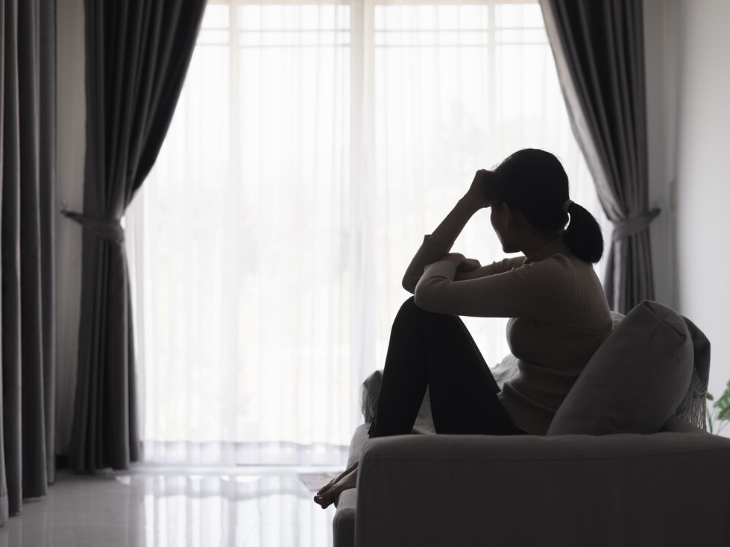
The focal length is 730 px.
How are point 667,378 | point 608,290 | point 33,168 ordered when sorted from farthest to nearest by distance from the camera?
point 608,290 → point 33,168 → point 667,378

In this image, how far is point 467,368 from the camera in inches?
66.5

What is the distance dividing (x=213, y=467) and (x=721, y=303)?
241 centimetres

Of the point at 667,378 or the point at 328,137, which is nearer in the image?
the point at 667,378

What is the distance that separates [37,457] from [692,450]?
259 centimetres

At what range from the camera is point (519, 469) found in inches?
49.6

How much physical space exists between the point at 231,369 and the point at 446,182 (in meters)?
1.40

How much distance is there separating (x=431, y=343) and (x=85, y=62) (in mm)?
2674

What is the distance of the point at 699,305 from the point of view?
3.15m

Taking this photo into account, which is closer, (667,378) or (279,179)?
(667,378)

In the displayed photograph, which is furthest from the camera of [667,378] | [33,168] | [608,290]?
[608,290]

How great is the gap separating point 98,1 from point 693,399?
122 inches

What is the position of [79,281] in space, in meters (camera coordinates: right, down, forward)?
(-1.43, 0.04, 3.67)

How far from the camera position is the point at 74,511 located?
9.39ft

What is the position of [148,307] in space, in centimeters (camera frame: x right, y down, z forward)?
(-107, 17, 362)

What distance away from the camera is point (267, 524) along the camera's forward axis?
2705 millimetres

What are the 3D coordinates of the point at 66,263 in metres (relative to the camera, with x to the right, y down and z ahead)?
(-1.48, -0.05, 3.65)

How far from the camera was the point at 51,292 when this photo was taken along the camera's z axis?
3206mm

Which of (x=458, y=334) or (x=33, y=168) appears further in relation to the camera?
(x=33, y=168)

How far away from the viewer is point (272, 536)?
2573 mm

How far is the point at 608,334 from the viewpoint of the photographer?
5.38 feet

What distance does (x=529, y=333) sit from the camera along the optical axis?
1.69 metres

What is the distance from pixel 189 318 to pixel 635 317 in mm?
2531
